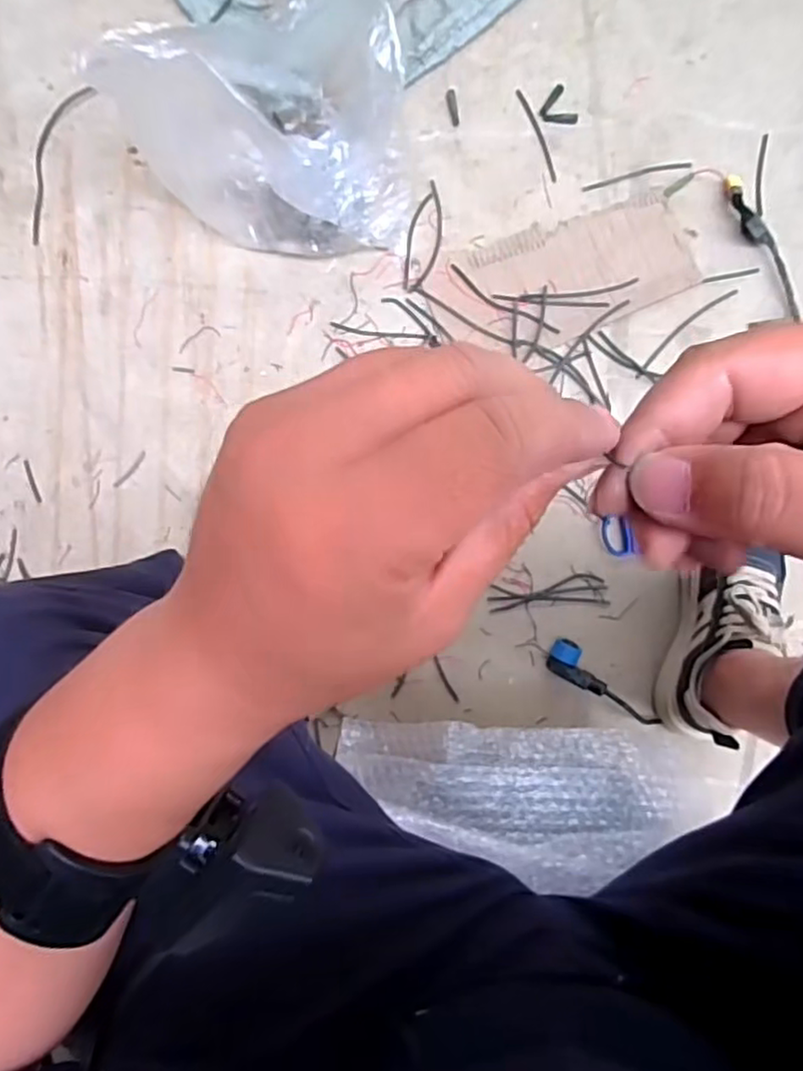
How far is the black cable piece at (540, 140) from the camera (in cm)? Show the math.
Edge pixels: (519, 89), (556, 181)
Physical size ≈ 11.5 cm
Size in the image = √((556 − 519)² + (181 − 89)²) = 99 px
Focal length ≈ 650 px
Distance from the camera = focal length × physical size / size in the image = 650 × 11.5 / 99 = 75.5 cm
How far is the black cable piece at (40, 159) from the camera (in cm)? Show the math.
Edge pixels: (91, 86), (32, 244)
Physical size ≈ 19.7 cm
Size in the image = √((91 − 32)² + (244 − 86)²) = 169 px
Distance from the camera = focal length × physical size / size in the image = 650 × 19.7 / 169 = 75.8 cm
